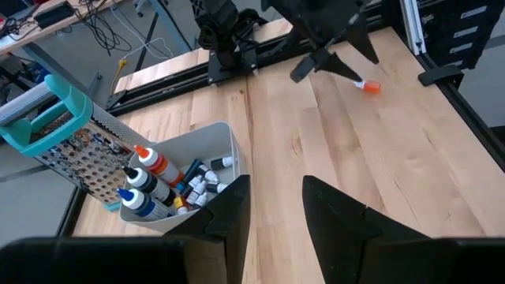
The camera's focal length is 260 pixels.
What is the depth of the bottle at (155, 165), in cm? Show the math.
Actual size ≈ 3.1 cm
Endpoints: (151, 171), (163, 156)
Apparent size = √((163 − 151)² + (171 − 156)²) = 19 px
Depth = focal length × actual size ÷ apparent size = 260 × 3.1 ÷ 19 = 42.4 cm
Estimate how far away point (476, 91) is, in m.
1.167
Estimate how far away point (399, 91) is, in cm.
44.5
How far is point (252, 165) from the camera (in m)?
0.459
